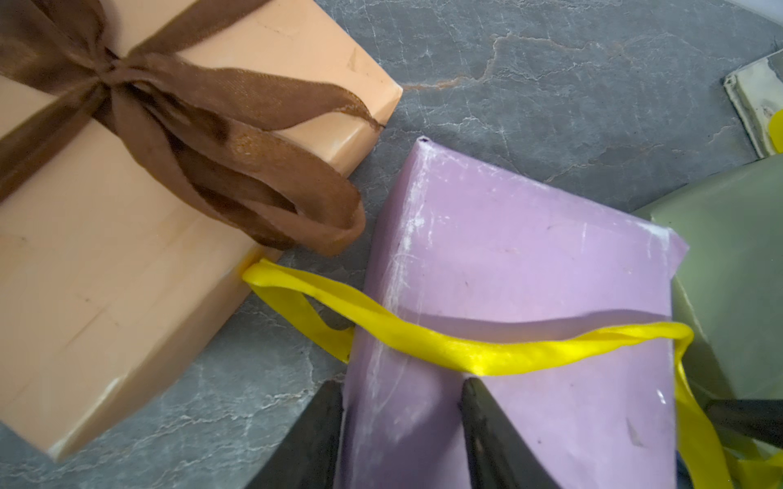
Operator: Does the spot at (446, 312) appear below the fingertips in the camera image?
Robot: No.
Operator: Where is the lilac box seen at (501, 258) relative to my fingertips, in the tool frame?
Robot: It's 4.0 cm to the right, 3.6 cm up and 2.7 cm forward in the gripper's frame.
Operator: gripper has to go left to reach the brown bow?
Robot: Yes
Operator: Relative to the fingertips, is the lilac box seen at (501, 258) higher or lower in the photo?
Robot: In the photo, the lilac box seen at (501, 258) appears higher than the fingertips.
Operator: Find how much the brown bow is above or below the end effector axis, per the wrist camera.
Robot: 8.0 cm up in the tool frame.
